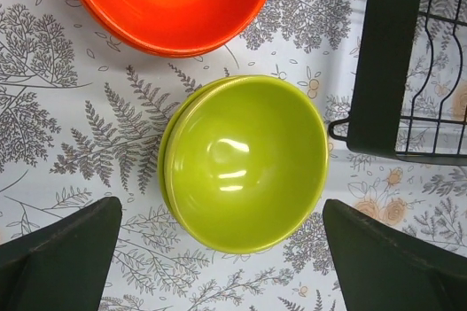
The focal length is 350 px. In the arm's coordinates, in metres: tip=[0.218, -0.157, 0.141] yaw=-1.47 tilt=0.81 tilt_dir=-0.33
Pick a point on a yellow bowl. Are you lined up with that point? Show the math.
Yellow bowl: pixel (245, 159)
Going straight down, the gripper lands at: (174, 176)
Offset right in the image ≈ 0.058 m
Offset up in the image ≈ 0.005 m
Image right, in the arm's axes = (cos(yaw), sin(yaw)) = (cos(-1.47), sin(-1.47)) = (0.101, -0.995)
Image up, in the arm's axes = (-sin(yaw), cos(yaw)) = (0.995, 0.101)
Move = offset right × image right + offset up × image up = 0.058 × (0.101, -0.995) + 0.005 × (0.995, 0.101) = (0.011, -0.057) m
Goal = tip + move = (0.218, -0.157) + (0.011, -0.057) = (0.229, -0.214) m
Distance to move = √(0.011² + (-0.057)²) = 0.058 m
Lined up (within 0.02 m)? 0.058 ≥ 0.02, so no
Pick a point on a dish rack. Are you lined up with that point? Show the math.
Dish rack: pixel (432, 100)
Going straight down, the gripper lands at: (174, 176)
Offset right in the image ≈ 0.279 m
Offset up in the image ≈ 0.051 m
Image right, in the arm's axes = (cos(yaw), sin(yaw)) = (cos(-1.47), sin(-1.47)) = (0.101, -0.995)
Image up, in the arm's axes = (-sin(yaw), cos(yaw)) = (0.995, 0.101)
Move = offset right × image right + offset up × image up = 0.279 × (0.101, -0.995) + 0.051 × (0.995, 0.101) = (0.079, -0.272) m
Goal = tip + move = (0.218, -0.157) + (0.079, -0.272) = (0.297, -0.429) m
Distance to move = √(0.079² + (-0.272)²) = 0.283 m
Lined up (within 0.02 m)? 0.283 ≥ 0.02, so no
